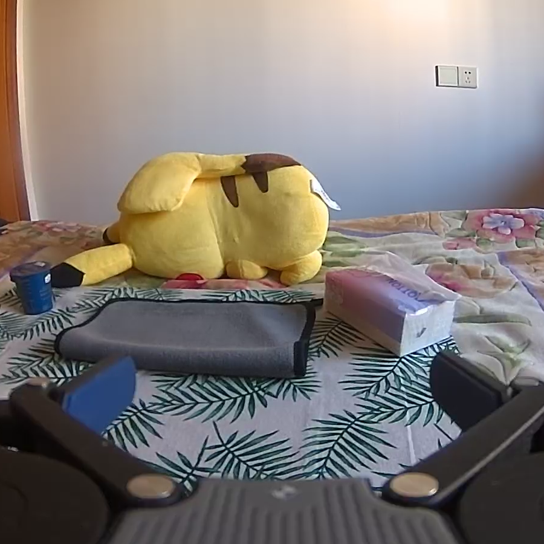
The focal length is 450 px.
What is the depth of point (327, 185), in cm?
177.0
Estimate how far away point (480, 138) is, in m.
1.632
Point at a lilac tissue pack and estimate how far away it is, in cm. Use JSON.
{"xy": [388, 300], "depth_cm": 49.2}
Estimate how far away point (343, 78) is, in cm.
163.8
